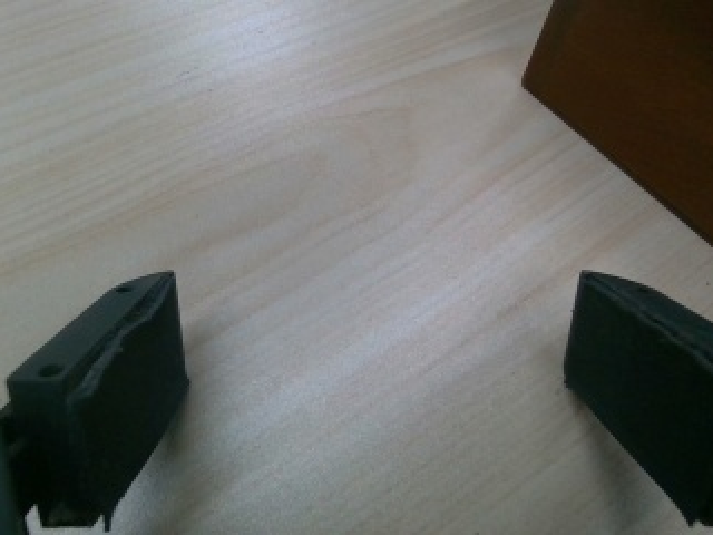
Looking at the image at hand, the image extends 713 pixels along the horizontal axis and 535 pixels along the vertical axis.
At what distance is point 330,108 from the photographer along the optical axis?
0.456 ft

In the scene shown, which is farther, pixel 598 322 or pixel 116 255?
pixel 116 255

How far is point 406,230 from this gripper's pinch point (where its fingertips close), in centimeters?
1.9

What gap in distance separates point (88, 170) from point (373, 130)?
7.8cm

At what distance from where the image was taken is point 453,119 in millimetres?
139

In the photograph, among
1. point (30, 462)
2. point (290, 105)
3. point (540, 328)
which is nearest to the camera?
point (30, 462)

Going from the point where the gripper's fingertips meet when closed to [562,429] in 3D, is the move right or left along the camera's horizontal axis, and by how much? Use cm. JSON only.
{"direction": "right", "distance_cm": 3.8}

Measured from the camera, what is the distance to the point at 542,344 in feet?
0.354

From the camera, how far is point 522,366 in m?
0.105

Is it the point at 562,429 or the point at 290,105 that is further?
the point at 290,105

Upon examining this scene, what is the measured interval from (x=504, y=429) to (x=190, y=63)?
5.25 inches

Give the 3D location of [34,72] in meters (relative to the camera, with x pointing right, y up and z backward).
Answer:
(-0.099, 0.060, -0.141)

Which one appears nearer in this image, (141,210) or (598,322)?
(598,322)

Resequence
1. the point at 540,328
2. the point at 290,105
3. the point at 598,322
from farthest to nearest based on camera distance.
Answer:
the point at 290,105 > the point at 540,328 > the point at 598,322

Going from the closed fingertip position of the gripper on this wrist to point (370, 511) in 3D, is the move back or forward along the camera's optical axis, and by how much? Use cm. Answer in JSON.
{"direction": "back", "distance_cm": 2.3}

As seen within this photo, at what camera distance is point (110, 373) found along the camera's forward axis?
0.205ft

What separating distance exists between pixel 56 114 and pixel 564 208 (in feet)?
0.466

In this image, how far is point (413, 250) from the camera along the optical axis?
117mm

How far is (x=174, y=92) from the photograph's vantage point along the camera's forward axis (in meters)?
0.139

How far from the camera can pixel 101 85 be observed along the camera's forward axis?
139 millimetres

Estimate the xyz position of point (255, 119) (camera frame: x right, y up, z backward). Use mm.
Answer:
(-29, 42, -135)

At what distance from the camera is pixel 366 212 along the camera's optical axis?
122 millimetres

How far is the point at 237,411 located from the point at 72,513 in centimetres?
4.0

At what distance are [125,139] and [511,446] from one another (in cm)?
12.3

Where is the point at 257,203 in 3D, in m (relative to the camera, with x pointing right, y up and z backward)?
(-0.025, 0.016, -0.121)

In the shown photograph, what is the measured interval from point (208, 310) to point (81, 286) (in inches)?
1.22

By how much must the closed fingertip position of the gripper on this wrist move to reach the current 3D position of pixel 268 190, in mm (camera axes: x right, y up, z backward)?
(-26, 26, -11)
